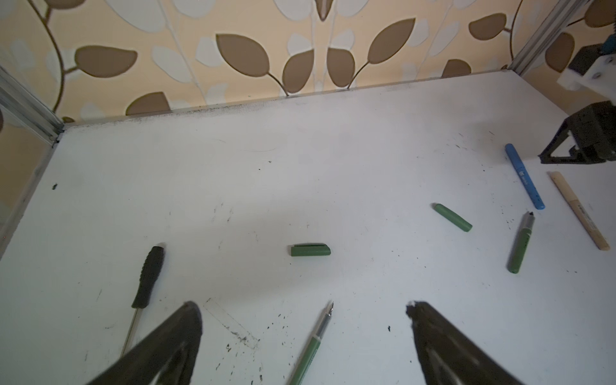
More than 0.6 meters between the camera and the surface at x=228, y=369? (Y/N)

N

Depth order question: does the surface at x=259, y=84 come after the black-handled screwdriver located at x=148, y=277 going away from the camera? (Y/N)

Y

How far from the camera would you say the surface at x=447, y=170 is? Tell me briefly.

0.408 meters from the camera.

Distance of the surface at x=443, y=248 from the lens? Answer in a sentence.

It's 0.329 meters away.

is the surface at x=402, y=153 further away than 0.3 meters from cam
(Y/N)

Y

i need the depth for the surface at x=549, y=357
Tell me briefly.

Somewhere near 0.261 meters.

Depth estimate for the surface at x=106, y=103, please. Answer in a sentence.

The camera is 0.463 meters from the surface at x=106, y=103.

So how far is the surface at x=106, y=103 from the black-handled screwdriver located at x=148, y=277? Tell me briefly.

About 0.402 meters apart.

